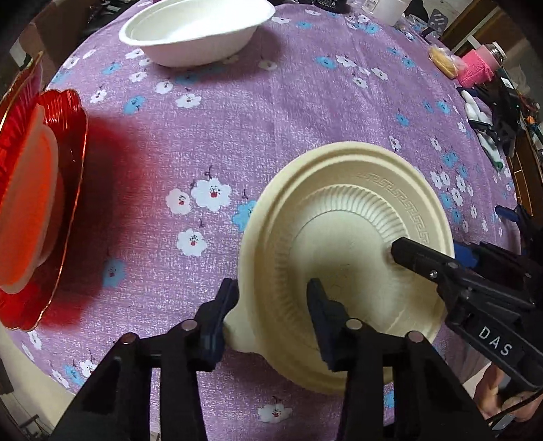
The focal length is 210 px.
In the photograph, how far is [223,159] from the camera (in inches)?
5.61

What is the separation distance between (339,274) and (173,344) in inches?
4.39

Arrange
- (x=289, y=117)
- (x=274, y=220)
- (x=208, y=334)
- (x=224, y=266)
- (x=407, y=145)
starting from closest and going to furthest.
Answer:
(x=208, y=334) → (x=274, y=220) → (x=224, y=266) → (x=289, y=117) → (x=407, y=145)

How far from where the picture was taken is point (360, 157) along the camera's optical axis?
111 mm

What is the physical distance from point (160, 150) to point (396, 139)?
0.21m

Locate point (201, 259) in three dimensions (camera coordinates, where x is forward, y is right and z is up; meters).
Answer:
(0.126, -0.043, -0.024)

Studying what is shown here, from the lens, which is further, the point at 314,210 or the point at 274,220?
the point at 314,210

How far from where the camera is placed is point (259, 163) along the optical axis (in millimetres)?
146

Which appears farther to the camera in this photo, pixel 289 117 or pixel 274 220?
pixel 289 117

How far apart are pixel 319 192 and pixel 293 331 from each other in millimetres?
85

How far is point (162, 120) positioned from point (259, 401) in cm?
22.4

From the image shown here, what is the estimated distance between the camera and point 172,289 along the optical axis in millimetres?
119

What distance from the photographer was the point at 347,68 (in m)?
0.19

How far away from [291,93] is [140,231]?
0.541ft

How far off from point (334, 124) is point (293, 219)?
0.10 m

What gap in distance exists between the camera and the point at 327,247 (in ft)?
0.45

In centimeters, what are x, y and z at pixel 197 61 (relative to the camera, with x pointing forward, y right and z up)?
(14.1, -6.5, 14.1)

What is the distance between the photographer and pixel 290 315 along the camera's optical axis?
11.7 cm

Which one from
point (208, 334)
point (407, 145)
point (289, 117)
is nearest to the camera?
point (208, 334)

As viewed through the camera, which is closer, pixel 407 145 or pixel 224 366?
pixel 224 366

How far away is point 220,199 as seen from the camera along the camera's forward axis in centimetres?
13.7

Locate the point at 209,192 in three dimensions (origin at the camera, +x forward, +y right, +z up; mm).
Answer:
(136, -41, 18)

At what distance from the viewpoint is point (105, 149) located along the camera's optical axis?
0.13m
